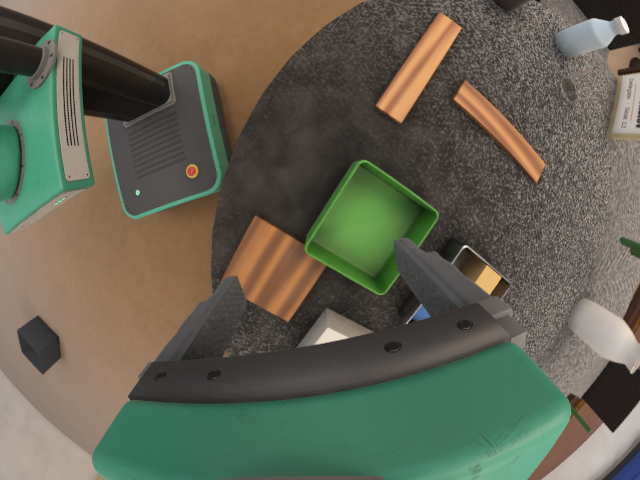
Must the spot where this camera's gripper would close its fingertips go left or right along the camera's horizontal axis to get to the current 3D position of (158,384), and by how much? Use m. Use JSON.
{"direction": "left", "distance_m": 0.047}

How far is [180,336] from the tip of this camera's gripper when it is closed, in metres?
0.100

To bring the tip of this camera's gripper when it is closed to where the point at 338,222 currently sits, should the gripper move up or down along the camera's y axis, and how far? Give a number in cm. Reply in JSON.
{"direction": "up", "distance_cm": 4.9}

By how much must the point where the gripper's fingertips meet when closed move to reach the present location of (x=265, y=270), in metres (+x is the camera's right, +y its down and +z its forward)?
(-0.082, 0.023, 0.220)

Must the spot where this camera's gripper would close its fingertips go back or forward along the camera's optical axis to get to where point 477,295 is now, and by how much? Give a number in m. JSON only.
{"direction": "back", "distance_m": 0.095}

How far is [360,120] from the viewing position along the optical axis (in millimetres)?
355

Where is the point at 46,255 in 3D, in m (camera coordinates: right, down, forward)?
(-1.912, 0.108, 1.181)

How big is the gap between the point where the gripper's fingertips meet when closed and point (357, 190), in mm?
223

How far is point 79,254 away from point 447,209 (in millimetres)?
1853

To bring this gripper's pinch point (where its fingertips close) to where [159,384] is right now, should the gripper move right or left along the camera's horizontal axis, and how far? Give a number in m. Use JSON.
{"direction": "left", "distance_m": 0.047}

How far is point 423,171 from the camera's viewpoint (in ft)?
1.227

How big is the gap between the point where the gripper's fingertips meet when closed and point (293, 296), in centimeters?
24.5

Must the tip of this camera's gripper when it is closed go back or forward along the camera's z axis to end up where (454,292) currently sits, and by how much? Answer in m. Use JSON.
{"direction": "back", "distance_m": 0.087}

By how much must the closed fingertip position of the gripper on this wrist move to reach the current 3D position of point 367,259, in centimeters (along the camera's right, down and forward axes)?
(7.4, 0.6, 22.2)

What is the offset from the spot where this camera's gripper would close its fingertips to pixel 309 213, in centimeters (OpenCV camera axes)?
(-1.3, -6.2, 20.6)

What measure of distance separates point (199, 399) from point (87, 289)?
6.204ft

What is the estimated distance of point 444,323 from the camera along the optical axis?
66 mm

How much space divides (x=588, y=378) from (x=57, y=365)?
169.50 inches

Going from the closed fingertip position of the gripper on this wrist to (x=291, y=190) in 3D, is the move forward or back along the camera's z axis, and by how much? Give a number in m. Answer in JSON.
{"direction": "forward", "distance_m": 0.197}

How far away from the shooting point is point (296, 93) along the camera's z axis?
343 millimetres
